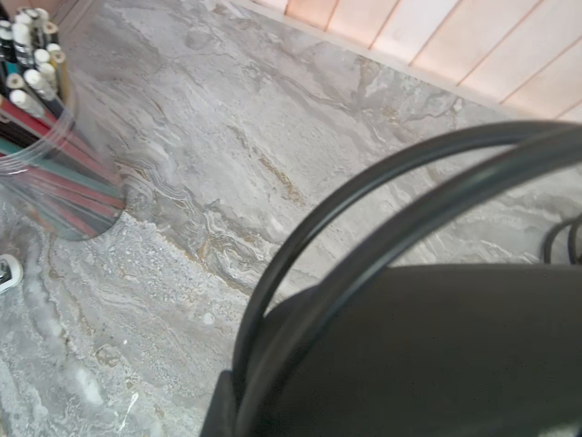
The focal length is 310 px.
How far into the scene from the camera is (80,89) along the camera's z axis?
0.321 metres

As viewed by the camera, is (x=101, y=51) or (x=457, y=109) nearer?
(x=101, y=51)

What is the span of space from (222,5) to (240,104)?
15.5 centimetres

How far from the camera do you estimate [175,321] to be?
28.2 centimetres

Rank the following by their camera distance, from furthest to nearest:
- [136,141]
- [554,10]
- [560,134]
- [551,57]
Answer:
[551,57]
[554,10]
[136,141]
[560,134]

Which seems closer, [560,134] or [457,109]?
[560,134]

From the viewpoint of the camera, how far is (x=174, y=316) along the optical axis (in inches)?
11.14

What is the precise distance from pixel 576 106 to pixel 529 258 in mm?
242

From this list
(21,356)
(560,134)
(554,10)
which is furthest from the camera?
(554,10)

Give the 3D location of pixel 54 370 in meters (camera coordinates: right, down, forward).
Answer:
(-0.204, 0.122, 0.242)

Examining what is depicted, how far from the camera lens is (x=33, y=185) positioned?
0.606 feet

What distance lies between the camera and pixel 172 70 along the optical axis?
361 mm

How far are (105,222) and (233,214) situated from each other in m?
0.128

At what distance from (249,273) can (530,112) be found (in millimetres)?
487

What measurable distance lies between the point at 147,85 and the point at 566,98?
0.567 metres

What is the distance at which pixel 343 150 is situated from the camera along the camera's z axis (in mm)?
393

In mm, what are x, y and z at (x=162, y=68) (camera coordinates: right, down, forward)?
(-160, -173, 359)

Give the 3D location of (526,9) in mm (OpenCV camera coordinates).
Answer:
(272, -232, 412)

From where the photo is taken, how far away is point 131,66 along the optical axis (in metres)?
0.348

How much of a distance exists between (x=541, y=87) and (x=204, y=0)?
1.577ft

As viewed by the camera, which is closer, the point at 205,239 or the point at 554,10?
the point at 205,239

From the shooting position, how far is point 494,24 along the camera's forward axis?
43.2cm

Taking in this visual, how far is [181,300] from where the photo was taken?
289mm
